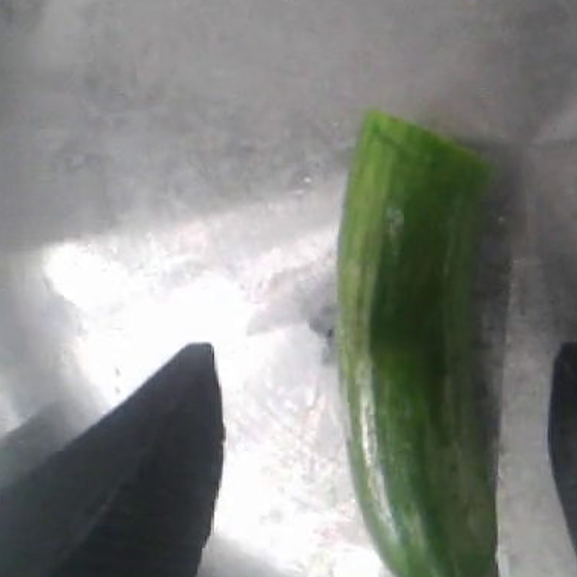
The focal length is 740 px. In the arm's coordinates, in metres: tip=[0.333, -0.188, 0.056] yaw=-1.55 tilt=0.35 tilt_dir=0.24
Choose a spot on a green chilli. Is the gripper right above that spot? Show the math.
Green chilli: pixel (416, 354)
Where the gripper would land: (389, 392)
Offset right in the picture: about 0.005 m
Offset up in the picture: about 0.006 m
Picture right, in the arm's axes = (cos(yaw), sin(yaw)) = (cos(-1.55), sin(-1.55)) = (0.021, -1.000)
Picture up, in the arm's axes = (-sin(yaw), cos(yaw)) = (1.000, 0.021)
Move = offset right * picture right + offset up * picture up = 0.005 * (0.021, -1.000) + 0.006 * (1.000, 0.021) = (0.006, -0.005) m
Target = tip + move = (0.333, -0.188) + (0.006, -0.005) = (0.339, -0.193) m
Distance to move = sqrt(0.006^2 + (-0.005)^2) = 0.008 m
Lined up (within 0.02 m)? 0.008 < 0.02, so yes
